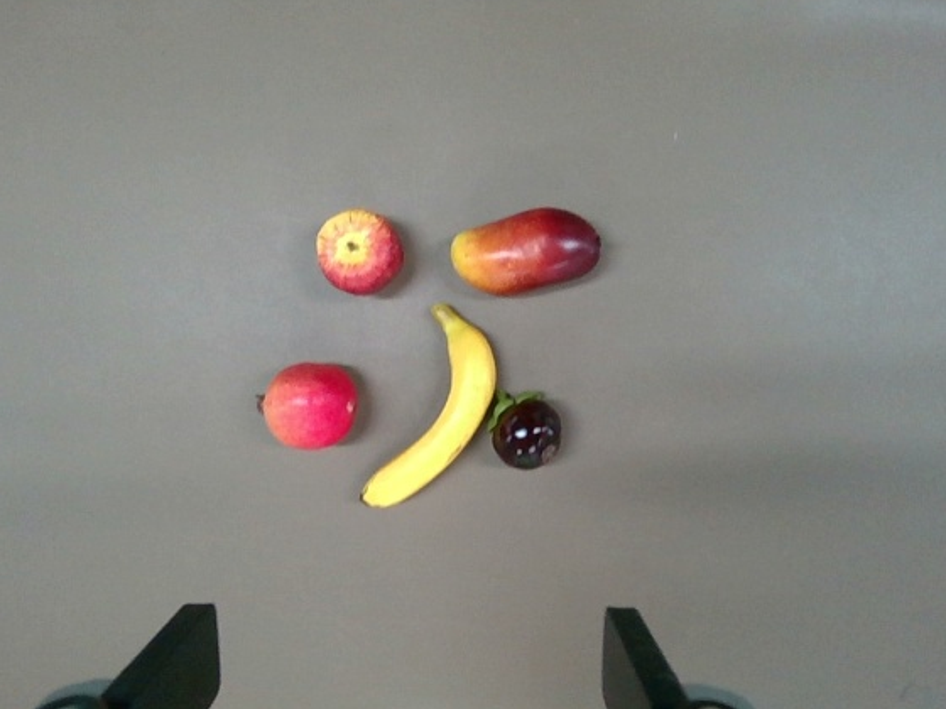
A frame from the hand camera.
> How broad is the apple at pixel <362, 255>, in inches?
2.6 in.
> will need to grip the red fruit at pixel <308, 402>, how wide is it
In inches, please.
3.3 in.
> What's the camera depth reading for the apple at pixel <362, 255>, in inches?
20.8 in.
